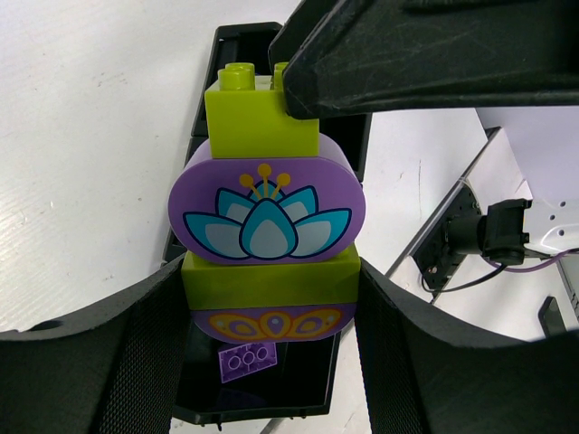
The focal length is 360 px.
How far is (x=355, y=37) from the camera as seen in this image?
84 mm

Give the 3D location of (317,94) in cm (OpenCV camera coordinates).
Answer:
(0.7, -3.2, 9.1)

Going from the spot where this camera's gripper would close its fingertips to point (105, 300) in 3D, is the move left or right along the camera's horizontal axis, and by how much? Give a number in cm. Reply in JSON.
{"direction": "left", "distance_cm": 4.4}

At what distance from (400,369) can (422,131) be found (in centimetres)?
56.0

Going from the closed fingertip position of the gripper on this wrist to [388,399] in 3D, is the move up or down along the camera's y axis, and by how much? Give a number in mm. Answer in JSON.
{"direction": "down", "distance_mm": 30}

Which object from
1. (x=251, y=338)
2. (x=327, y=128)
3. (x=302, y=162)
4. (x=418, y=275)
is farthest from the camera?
(x=418, y=275)

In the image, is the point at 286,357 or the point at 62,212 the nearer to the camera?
the point at 62,212

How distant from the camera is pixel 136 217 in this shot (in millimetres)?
333

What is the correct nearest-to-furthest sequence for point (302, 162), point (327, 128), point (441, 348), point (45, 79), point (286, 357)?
point (441, 348), point (302, 162), point (45, 79), point (286, 357), point (327, 128)

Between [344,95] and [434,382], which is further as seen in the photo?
[344,95]

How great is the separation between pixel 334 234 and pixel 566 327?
1033 millimetres

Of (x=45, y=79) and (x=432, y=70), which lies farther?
(x=45, y=79)

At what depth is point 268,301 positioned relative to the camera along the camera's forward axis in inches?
5.11

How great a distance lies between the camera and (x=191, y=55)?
36.9 cm

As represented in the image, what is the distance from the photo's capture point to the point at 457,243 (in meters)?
0.566

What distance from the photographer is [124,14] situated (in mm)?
335

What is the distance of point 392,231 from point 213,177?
456 mm

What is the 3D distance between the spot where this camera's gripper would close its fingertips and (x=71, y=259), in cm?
23.7

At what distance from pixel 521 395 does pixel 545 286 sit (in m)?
0.953

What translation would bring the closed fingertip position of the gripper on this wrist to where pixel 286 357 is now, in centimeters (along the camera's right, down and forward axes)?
(0.4, 14.2, 25.7)

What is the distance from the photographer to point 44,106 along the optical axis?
0.297 metres

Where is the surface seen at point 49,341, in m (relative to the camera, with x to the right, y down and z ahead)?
(-0.042, 0.021, 0.061)

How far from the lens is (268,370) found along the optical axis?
1.283 ft

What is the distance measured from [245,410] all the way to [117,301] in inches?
9.93

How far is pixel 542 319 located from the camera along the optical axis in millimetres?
785

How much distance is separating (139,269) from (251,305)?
9.40 inches

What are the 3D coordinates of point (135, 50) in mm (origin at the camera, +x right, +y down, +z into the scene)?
(-148, -164, 339)
